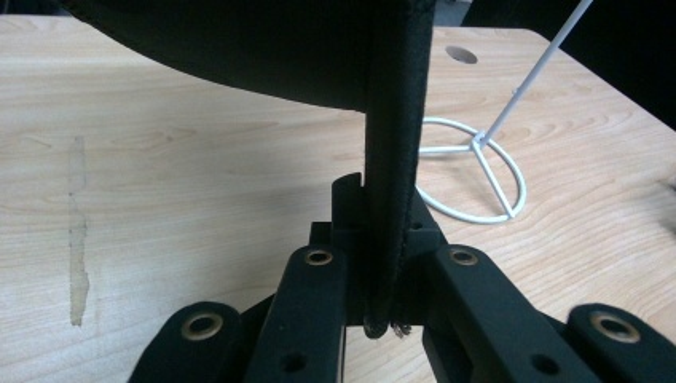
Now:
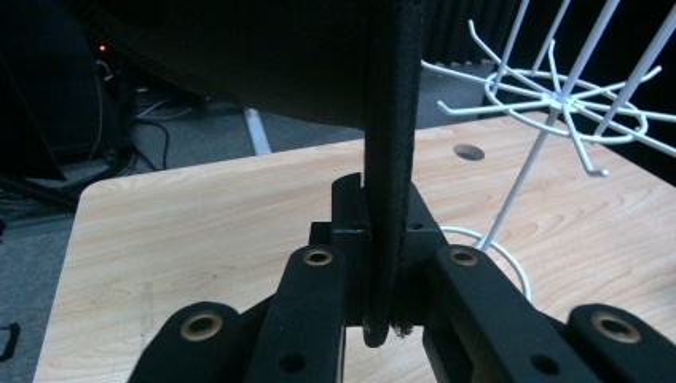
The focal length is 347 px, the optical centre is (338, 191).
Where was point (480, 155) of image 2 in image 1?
[473, 59]
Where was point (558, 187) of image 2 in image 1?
[549, 99]
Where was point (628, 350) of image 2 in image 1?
on the gripper
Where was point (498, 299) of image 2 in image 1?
on the gripper
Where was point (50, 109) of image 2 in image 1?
out of view
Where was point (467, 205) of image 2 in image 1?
[461, 103]
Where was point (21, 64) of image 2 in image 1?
out of view
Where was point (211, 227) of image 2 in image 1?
[164, 87]
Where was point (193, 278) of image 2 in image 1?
[141, 138]
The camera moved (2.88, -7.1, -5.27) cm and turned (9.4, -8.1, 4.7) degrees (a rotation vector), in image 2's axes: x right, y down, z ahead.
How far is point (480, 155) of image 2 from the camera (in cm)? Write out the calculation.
In image 1: (473, 59)
Lens distortion: small
With the camera's turn undone = (473, 59) rotated by (-9.4, 8.1, -4.7) degrees = (515, 102)
Shift in y = 102 - 155 = -53 px
Pixels from centre = 102 - 191 = -89 px
Depth = (focal length * move down - pixels from centre * move ahead) / shift = (347 * (-7.1) - (-89) * (-5.27)) / (-53) = (-2463.7 - 469.03) / (-53) = -2932.73 / (-53) = 55.3 cm
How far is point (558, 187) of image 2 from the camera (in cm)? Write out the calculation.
In image 1: (549, 99)
Lens distortion: small
With the camera's turn undone = (549, 99) rotated by (-9.4, 8.1, -4.7) degrees = (607, 132)
Shift in y = 132 - 187 = -55 px
Pixels from centre = 132 - 191 = -59 px
Depth = (focal length * move down - pixels from centre * move ahead) / shift = (347 * (-7.1) - (-59) * (-5.27)) / (-55) = (-2463.7 - 310.93) / (-55) = -2774.63 / (-55) = 50.4 cm
